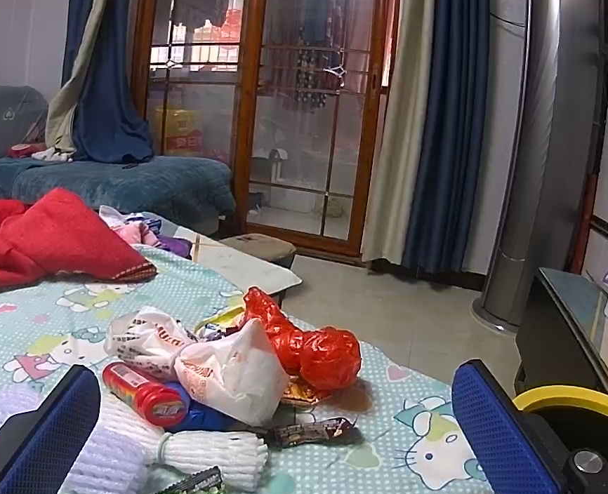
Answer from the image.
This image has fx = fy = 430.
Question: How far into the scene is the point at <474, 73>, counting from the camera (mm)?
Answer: Looks like 1871 millimetres.

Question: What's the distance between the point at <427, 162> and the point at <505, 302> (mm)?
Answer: They're about 751 millimetres apart.

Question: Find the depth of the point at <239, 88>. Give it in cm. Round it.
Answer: That's 247 centimetres.

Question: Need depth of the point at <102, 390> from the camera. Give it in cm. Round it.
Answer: Looks like 33 centimetres.

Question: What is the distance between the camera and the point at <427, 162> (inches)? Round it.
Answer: I'd estimate 78 inches.

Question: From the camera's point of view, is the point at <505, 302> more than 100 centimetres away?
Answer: yes

